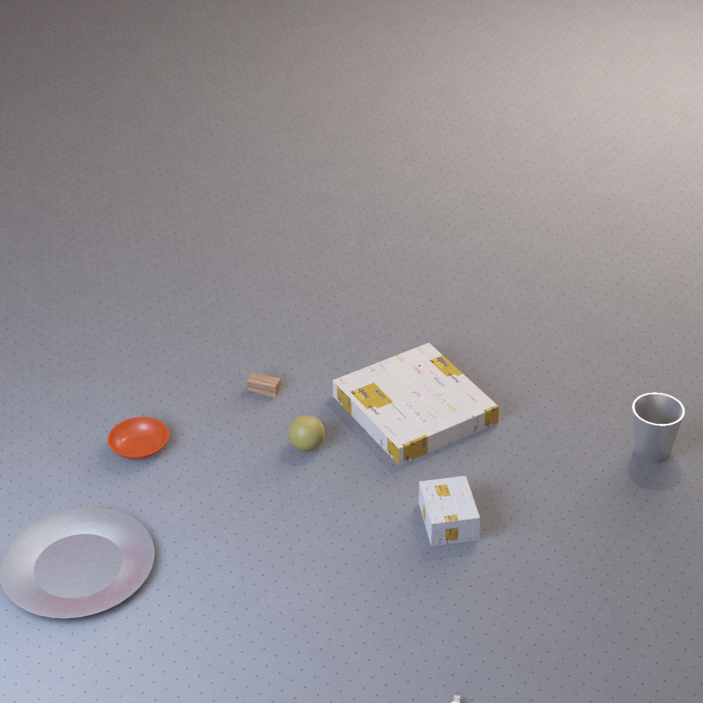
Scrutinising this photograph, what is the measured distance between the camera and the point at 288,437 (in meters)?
2.333

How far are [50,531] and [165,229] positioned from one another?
86.5 cm

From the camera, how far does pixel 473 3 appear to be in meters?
3.684

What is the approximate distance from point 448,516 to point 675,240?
949 mm

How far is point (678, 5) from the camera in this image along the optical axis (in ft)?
11.976

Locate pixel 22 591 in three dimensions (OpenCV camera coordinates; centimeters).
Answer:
(-47.6, 34.7, 205.6)

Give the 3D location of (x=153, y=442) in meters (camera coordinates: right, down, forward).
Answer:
(-0.324, 0.149, 2.323)

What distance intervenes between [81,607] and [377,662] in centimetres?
43.4

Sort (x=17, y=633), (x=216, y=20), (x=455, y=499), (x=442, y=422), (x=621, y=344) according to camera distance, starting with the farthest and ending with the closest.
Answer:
(x=216, y=20) > (x=621, y=344) > (x=442, y=422) > (x=455, y=499) > (x=17, y=633)

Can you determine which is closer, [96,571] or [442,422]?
[96,571]

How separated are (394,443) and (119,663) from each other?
567mm

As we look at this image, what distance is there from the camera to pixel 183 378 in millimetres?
2462

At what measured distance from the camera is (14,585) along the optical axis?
6.770ft

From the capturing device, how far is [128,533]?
214.6 centimetres

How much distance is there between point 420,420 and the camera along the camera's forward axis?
2.304 metres

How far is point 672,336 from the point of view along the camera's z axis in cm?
253.2

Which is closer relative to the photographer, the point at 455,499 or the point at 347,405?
the point at 455,499
